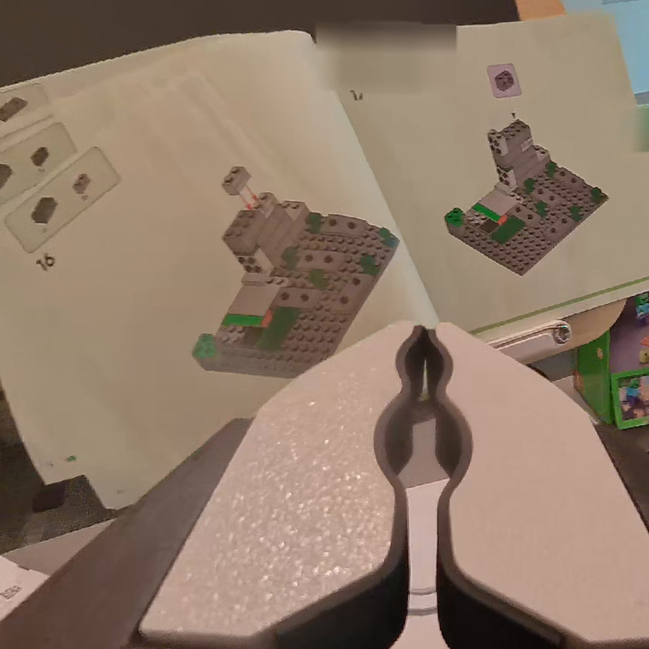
Give me the range from the camera to the open instruction booklet near (278, 216). I need it in millimeters. Just the number.
273

I need the actual distance from the point at (146, 587) to the open instruction booklet near (278, 216), not the on-screen one. I need it in millimeters. Just the number.
217

is the point at (512, 224) nearer to camera compared to the point at (596, 570)
nope

Measure how far the point at (354, 144) and the point at (512, 224) are from each other. I need it in millimeters. Just the number.
104

In terms of depth, which comes first from the camera: the point at (354, 144) or the point at (146, 587)?
point at (146, 587)

